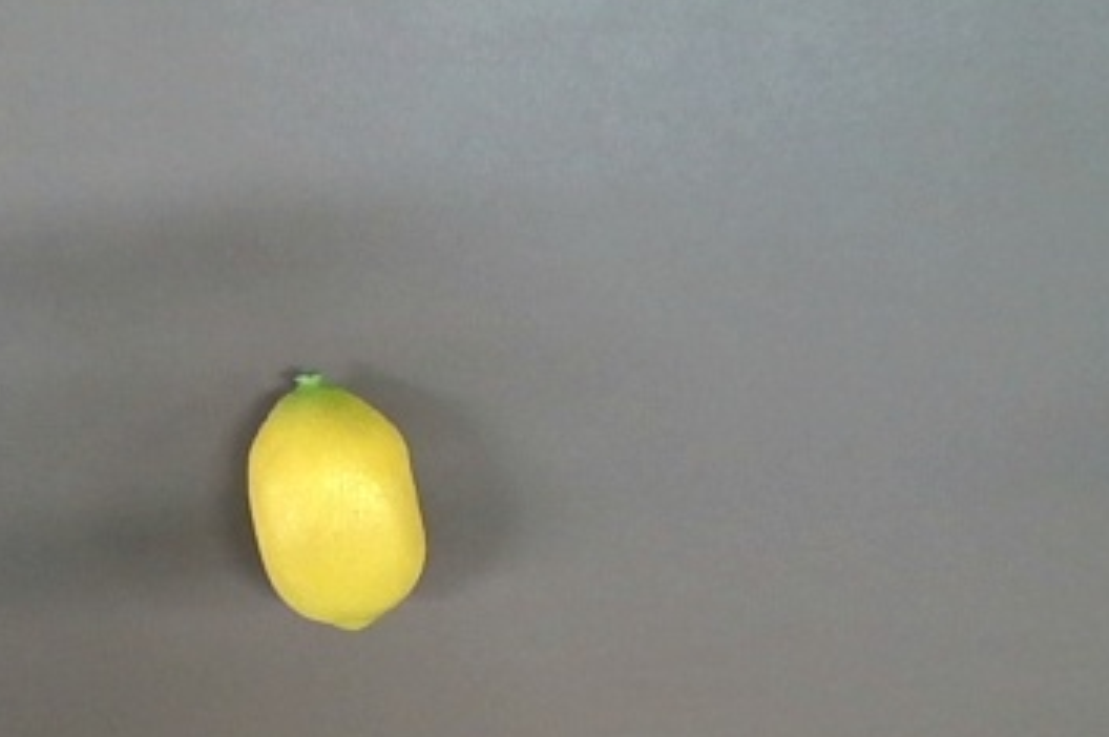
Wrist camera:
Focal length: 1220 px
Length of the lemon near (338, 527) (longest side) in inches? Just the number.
3.7
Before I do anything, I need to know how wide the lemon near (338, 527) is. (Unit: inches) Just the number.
2.2
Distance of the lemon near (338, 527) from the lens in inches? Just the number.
16.3
